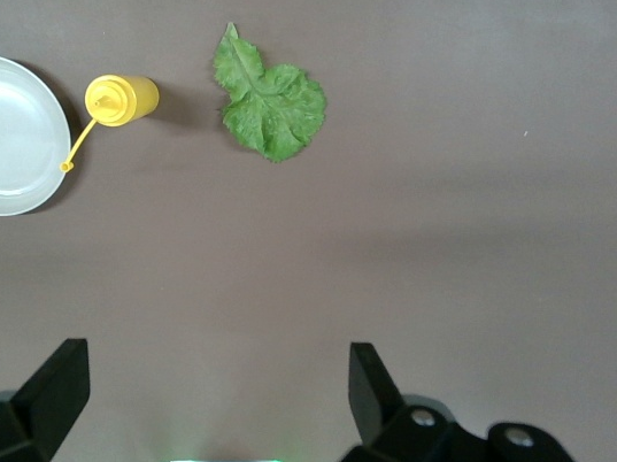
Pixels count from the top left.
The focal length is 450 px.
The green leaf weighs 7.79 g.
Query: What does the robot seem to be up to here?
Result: It seems to be getting ready to handle food and tableware items on a table, though its gripper isn't holding anything yet.
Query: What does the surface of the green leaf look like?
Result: It is crinkled, with pale veins branching out from a central rib.
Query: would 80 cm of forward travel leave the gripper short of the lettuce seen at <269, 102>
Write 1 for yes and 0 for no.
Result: 0
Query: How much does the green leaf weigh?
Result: 7.79 g
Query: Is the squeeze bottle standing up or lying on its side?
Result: standing upright
